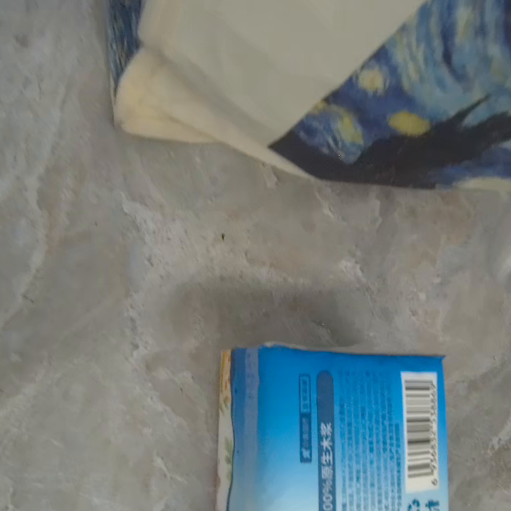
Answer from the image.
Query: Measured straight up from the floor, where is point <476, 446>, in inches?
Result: 0.0 inches
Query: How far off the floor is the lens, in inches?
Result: 9.1 inches
